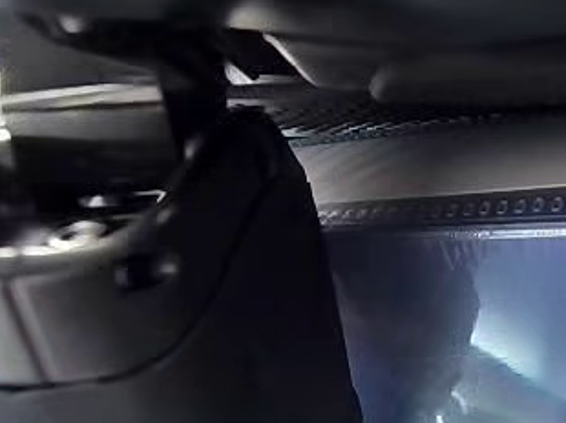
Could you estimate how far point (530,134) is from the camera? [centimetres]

8 cm.

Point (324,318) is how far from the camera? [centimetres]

8 cm.

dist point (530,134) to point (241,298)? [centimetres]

5 cm.

